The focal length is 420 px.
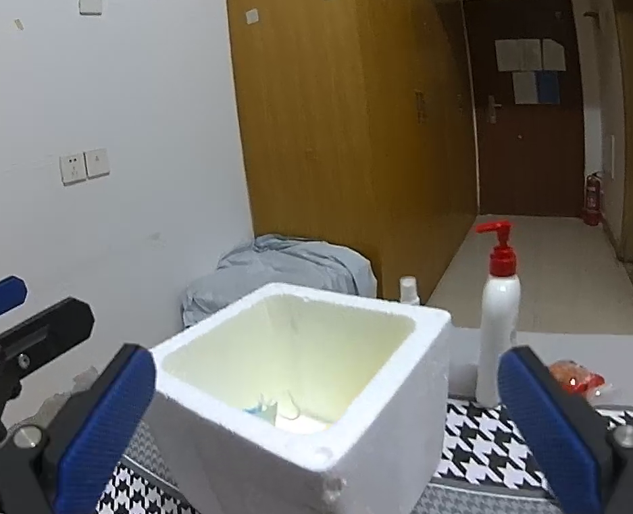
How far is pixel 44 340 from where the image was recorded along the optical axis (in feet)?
0.421

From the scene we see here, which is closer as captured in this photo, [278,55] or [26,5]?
[26,5]

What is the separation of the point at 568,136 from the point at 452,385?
139.75 inches

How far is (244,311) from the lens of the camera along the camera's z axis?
0.350 m

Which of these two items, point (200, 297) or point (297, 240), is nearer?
point (200, 297)

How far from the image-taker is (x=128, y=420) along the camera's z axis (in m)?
0.093

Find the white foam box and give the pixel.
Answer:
[319,418]

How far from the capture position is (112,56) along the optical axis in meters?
1.104

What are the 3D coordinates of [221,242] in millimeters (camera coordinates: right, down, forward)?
(-387, -55, 1657)

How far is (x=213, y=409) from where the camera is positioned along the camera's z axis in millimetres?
222

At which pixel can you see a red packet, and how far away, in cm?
(577, 375), 37.8 cm

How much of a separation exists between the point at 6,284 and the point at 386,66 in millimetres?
1625

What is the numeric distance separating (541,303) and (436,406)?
6.787 ft

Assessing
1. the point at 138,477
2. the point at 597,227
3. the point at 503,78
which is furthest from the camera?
the point at 503,78

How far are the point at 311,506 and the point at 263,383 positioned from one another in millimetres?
189

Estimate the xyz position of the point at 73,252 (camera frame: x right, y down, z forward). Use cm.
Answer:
(-72.6, -0.1, 108.9)

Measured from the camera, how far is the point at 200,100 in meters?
1.473

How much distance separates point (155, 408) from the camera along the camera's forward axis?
0.259 m

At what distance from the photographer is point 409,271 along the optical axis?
191.1 cm
